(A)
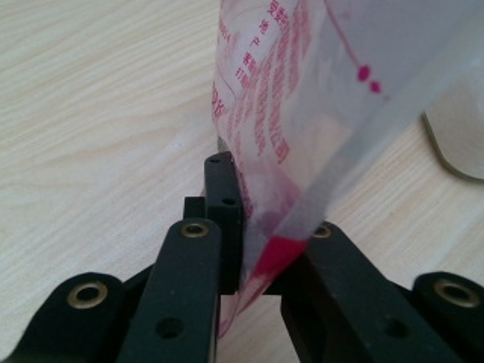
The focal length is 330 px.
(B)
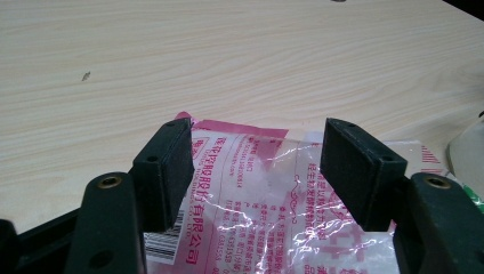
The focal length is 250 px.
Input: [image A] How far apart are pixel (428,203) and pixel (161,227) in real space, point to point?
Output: 12.9 centimeters
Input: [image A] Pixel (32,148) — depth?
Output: 16.0 centimeters
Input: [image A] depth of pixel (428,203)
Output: 16.7 centimeters
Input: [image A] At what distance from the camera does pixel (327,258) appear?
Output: 7.0 centimeters
